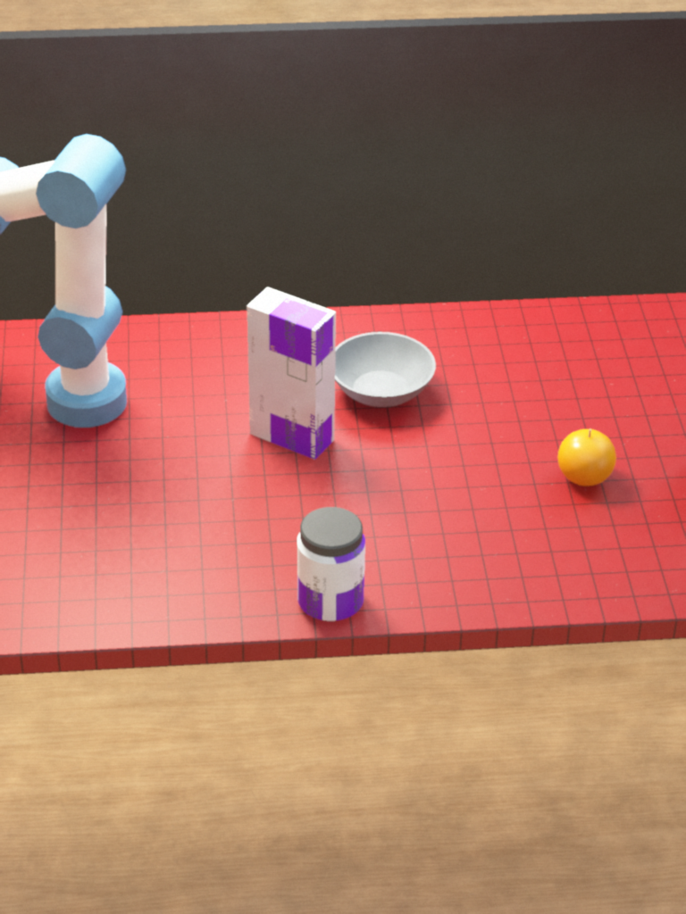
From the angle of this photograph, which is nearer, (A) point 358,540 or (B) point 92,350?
(A) point 358,540

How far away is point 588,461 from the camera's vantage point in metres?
2.205

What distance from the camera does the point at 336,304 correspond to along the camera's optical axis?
285.7 centimetres

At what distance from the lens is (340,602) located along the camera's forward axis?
2053 mm

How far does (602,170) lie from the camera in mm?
2754

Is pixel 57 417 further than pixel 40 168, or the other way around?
pixel 57 417

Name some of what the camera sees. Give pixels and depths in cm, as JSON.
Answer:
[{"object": "bowl", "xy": [382, 368], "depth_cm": 239.4}]

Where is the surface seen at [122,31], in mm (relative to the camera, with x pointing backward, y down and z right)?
(-2569, -538, -278)

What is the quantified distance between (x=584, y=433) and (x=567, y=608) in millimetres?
226

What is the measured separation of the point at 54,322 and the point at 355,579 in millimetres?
464

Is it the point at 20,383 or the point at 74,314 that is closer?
the point at 74,314

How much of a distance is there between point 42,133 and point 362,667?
3.332ft

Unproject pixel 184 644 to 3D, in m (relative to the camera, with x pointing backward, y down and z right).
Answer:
(-2.046, 0.189, -0.160)

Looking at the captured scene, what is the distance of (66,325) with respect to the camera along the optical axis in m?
2.226

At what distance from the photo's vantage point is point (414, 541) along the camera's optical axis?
2.170 metres

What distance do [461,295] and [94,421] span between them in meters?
0.744

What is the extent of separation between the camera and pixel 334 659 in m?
3.194

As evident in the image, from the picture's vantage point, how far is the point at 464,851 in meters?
2.901
